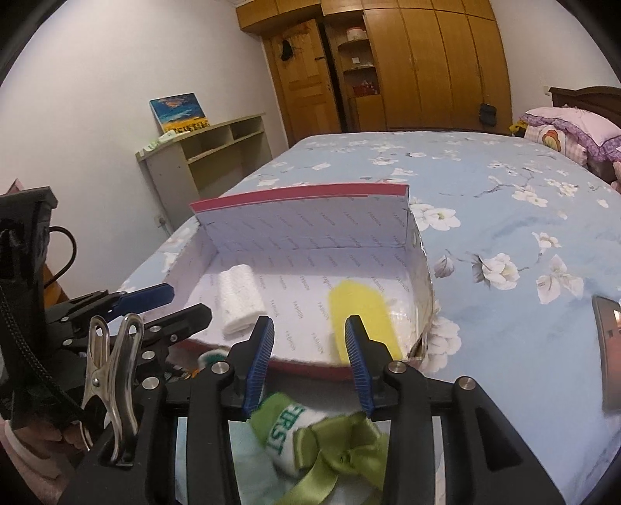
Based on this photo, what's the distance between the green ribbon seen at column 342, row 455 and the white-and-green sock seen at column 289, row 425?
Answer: 1.6 inches or so.
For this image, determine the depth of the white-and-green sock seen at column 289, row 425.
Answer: Maybe 5.0 inches.
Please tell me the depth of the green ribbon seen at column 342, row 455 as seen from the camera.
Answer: About 4.6 inches from the camera.
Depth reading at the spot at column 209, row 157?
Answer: It's 67.2 inches away.
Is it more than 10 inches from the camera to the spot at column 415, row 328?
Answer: No.
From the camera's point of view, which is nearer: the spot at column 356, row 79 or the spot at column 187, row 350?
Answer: It looks like the spot at column 187, row 350 is nearer.
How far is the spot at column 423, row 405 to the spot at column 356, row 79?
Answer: Straight line: 132.7 inches.
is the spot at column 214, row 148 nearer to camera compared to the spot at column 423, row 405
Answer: No.
